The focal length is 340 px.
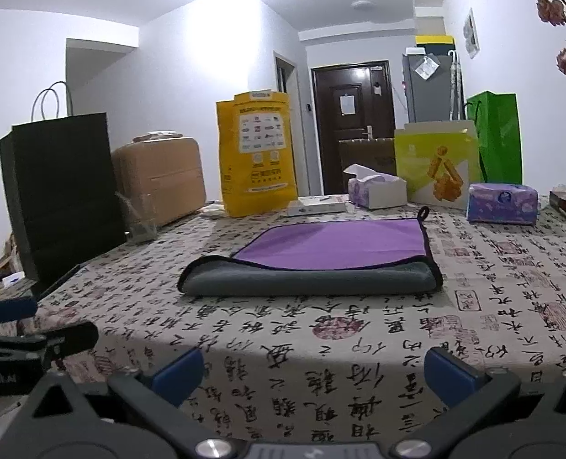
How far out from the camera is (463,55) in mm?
2439

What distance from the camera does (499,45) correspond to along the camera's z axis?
4.668 ft

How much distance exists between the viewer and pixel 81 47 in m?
2.740

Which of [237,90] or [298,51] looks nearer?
[237,90]

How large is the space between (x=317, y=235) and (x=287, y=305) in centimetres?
24.7

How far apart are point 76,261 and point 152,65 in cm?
343.0

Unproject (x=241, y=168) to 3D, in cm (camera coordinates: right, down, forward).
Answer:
(-10.3, -15.1, 82.2)

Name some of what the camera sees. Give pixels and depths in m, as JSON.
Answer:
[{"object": "calligraphy-print tablecloth", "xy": [543, 305], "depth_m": 0.247}, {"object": "towel", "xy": [314, 260], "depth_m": 0.454}]

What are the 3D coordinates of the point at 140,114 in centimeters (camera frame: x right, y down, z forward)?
(-161.8, -133.2, 346.5)

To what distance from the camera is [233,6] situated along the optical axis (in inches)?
113.88

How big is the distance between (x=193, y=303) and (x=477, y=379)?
341 millimetres

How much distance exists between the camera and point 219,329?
12.09 inches

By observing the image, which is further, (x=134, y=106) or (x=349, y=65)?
(x=349, y=65)

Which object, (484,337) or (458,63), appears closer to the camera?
(484,337)

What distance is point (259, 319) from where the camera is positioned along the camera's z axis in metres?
0.317

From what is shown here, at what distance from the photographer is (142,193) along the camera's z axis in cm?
78.2

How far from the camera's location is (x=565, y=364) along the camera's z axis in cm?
16.8

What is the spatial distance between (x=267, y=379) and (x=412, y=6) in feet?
14.703
